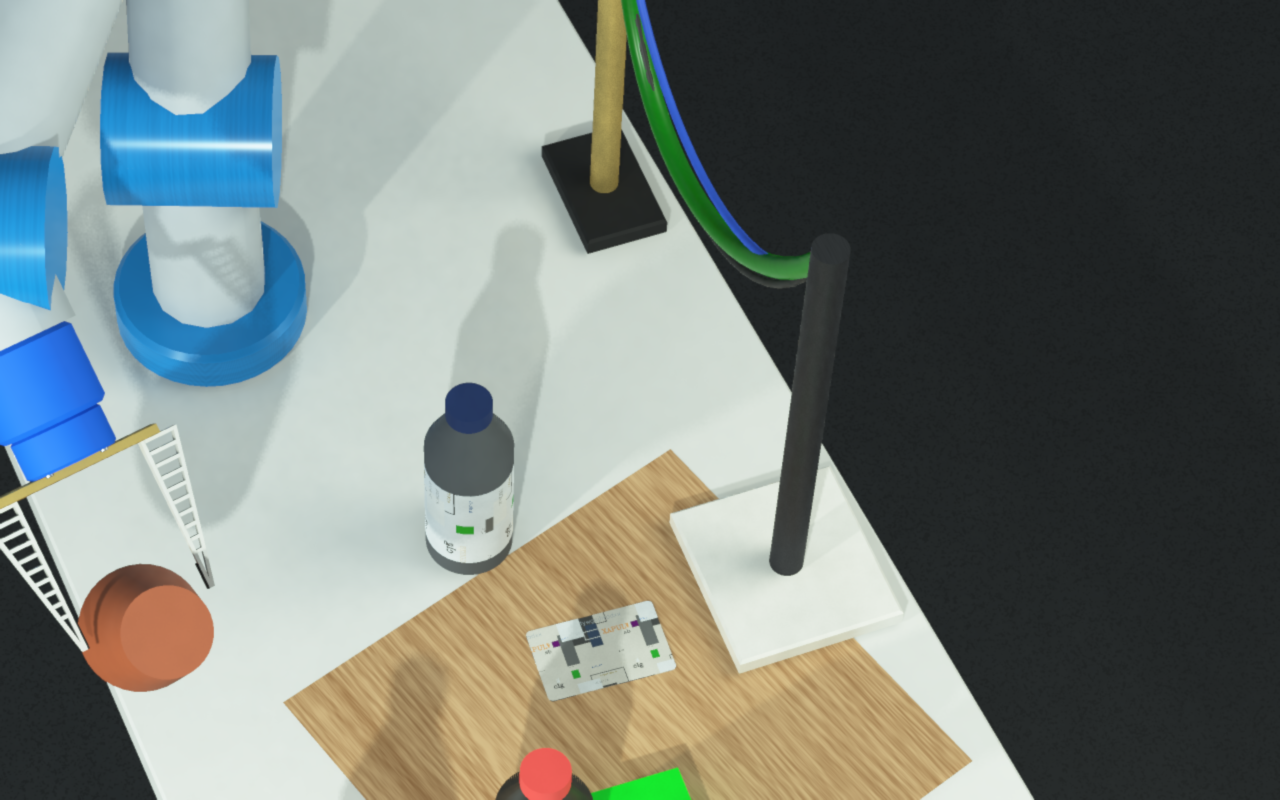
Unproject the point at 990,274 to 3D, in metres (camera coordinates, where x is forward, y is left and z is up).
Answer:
(3.312, -0.345, 0.124)

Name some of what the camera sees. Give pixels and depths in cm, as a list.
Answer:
- cup (145, 628): 187.3 cm

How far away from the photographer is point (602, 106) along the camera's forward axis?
90.26 inches

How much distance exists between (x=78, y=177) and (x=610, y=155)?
379 millimetres

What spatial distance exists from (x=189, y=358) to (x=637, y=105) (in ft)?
4.05

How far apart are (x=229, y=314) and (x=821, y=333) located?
47.7cm

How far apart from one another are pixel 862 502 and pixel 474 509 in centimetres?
106.2

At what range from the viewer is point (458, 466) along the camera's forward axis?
2106 millimetres

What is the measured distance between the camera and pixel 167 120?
82.84 inches

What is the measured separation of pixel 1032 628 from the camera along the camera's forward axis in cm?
307.9

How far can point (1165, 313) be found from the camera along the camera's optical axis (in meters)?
3.29

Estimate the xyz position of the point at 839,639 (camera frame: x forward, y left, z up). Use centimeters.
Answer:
(217.7, -12.9, -15.5)

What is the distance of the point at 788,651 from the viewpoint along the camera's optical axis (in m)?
2.16

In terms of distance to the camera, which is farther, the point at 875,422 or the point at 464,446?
the point at 875,422

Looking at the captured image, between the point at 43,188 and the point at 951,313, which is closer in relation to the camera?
the point at 43,188

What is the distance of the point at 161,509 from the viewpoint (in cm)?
222.0

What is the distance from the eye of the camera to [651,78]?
7.173 ft

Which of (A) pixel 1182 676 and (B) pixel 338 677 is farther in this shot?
(A) pixel 1182 676
